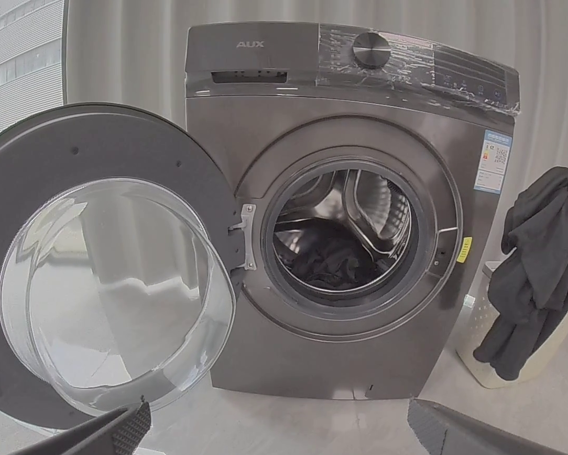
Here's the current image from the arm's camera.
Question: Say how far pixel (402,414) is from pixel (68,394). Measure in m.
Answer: 0.78 metres

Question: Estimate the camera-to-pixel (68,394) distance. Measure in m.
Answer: 0.25 metres

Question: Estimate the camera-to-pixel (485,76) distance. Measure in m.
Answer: 0.38 metres

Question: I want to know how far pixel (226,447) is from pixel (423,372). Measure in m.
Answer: 0.53 metres

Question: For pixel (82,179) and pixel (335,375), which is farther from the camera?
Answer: pixel (335,375)

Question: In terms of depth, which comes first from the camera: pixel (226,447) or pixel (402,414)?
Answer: pixel (226,447)

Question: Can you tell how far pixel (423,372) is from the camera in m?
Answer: 0.60 metres

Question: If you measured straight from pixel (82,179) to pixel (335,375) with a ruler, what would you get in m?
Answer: 0.66 metres

